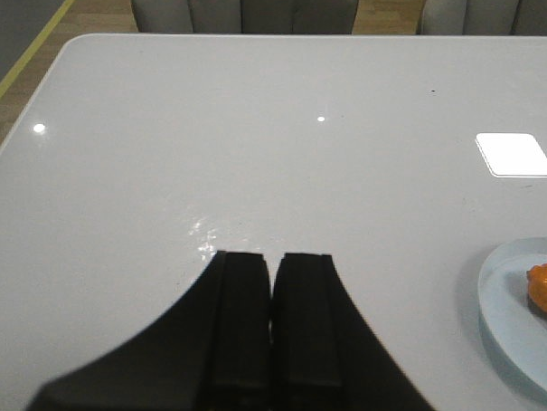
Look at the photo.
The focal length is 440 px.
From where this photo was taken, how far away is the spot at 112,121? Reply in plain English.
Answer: That's 0.639 m.
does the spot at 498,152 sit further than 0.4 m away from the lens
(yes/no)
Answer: yes
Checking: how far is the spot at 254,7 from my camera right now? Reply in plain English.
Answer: The spot at 254,7 sits about 1.037 m away.
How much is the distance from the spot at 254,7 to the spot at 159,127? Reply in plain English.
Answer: Estimated: 0.552 m.
